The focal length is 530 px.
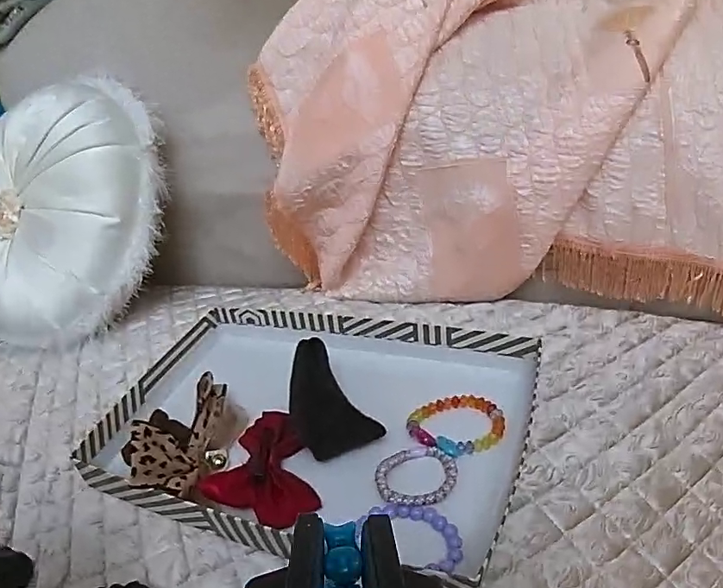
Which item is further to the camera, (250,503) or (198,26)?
(198,26)

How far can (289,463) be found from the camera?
14.91 inches

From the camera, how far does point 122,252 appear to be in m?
0.589

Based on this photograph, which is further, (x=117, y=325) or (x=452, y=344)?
(x=117, y=325)

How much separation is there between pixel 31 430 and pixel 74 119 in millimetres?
383

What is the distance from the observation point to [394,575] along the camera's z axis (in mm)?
82

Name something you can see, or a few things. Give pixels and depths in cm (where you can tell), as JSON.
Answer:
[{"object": "striped tray", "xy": [171, 518], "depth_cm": 34.7}, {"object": "peach blanket", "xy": [585, 112], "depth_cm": 43.7}, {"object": "white round cushion", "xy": [59, 224], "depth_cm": 57.1}, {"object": "blue bead bracelet", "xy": [341, 561]}, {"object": "quilted bedspread", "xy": [714, 561], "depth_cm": 25.1}]

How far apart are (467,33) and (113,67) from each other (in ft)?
1.553

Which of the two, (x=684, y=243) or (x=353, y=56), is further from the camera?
(x=353, y=56)

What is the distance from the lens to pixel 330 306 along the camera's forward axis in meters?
0.590

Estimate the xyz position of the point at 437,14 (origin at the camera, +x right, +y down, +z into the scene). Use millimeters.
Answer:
(81, -295, 498)

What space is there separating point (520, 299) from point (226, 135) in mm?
398

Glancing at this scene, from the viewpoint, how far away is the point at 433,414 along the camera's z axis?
1.331 ft

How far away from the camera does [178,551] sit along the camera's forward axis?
319mm

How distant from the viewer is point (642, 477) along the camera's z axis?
0.322 m

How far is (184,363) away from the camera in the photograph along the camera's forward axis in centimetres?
49.8

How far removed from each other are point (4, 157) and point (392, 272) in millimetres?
544

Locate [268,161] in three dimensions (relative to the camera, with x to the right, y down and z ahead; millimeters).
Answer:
(-109, -163, 629)
